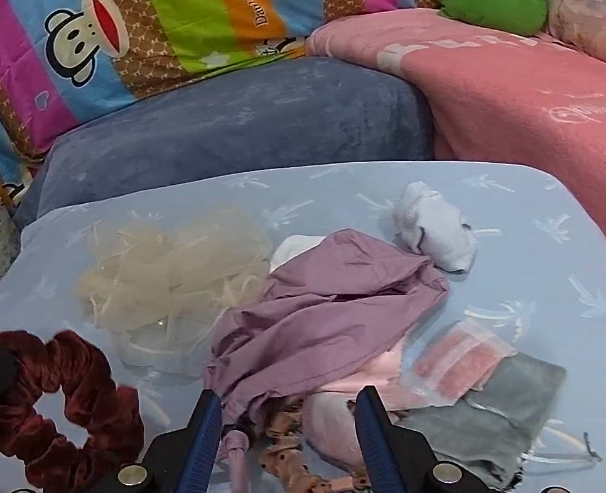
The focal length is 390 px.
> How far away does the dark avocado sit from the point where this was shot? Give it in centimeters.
I can't spot any dark avocado.
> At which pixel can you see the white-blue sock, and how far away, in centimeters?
(439,227), 25.8 cm
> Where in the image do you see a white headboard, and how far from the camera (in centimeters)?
I don't see a white headboard.
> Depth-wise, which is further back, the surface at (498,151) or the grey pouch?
The surface at (498,151).
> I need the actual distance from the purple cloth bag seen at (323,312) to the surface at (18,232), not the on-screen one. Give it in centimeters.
85.1 cm.
